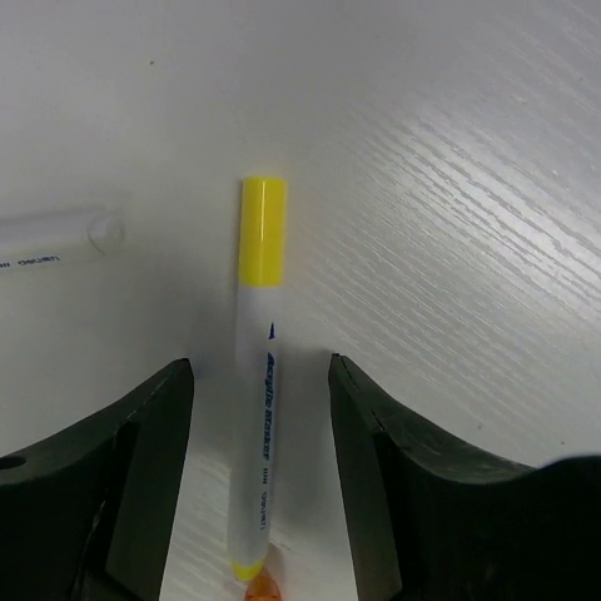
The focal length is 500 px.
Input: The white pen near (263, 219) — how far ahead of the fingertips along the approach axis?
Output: 1.1 inches
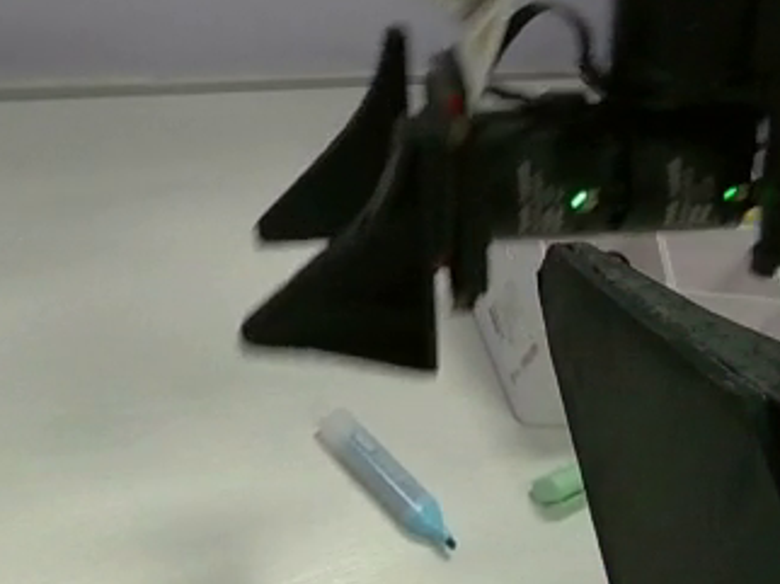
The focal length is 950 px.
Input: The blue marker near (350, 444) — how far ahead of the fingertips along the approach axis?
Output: 5.4 inches
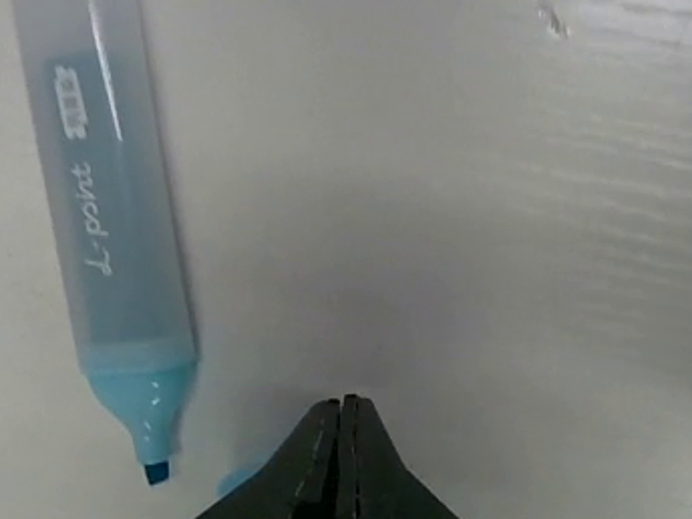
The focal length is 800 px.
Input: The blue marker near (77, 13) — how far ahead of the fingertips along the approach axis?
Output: 2.4 inches
